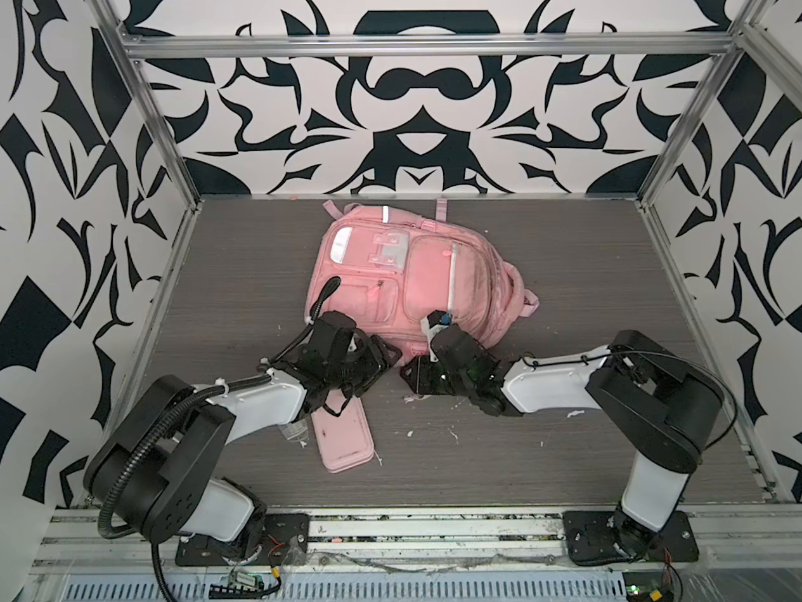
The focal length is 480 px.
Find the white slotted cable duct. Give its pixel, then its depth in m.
(530, 588), 0.718 m
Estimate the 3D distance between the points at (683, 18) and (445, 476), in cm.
97.3
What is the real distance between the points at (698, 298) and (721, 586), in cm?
58.3
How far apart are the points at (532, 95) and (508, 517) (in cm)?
84.0
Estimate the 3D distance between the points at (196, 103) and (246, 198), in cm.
28.0
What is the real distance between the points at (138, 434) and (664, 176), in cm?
123.0
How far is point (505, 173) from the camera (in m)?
1.244
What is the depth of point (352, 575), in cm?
72.6
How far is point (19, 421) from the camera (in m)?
0.715
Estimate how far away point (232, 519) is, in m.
0.617
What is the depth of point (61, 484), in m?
0.802
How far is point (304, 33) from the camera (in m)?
0.945
